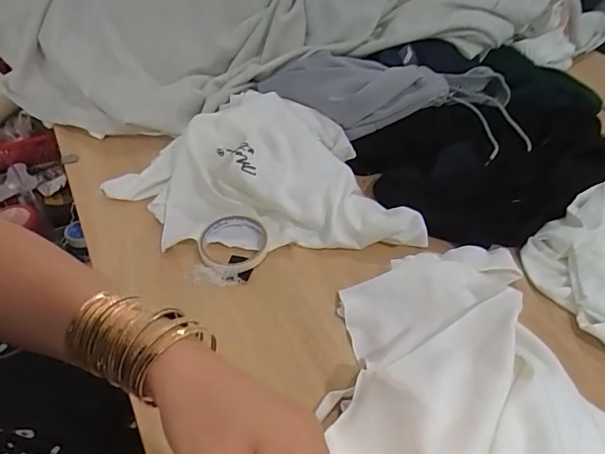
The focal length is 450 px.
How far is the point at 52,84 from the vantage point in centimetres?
81.6

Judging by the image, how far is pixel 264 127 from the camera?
0.65 metres

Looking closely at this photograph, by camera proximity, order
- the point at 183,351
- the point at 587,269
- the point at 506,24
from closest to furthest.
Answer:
the point at 183,351
the point at 587,269
the point at 506,24

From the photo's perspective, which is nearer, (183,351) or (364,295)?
(183,351)

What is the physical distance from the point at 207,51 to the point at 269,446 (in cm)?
92.3

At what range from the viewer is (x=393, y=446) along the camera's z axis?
352mm

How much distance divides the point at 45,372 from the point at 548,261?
581 millimetres

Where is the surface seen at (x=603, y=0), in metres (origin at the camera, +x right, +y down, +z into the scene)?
(0.990, -0.746, 1.470)

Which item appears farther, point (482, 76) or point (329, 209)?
point (482, 76)

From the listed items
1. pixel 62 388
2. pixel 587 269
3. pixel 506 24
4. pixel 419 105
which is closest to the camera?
pixel 62 388

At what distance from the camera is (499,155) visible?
0.64 meters

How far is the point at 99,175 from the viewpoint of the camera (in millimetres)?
673

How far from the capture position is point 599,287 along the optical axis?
51.4 centimetres

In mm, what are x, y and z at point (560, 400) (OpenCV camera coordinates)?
(219, 147, 378)

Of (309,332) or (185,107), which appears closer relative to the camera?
(309,332)

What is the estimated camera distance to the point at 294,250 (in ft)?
1.86

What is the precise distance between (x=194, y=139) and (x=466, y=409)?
461 mm

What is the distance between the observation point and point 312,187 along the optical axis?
582 millimetres

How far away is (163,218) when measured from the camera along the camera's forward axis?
0.61 meters

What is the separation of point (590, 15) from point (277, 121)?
2.627ft

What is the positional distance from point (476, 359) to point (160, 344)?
0.28 metres

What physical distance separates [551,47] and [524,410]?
678 millimetres

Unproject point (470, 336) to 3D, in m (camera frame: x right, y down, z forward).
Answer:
(0.156, 0.101, 0.414)
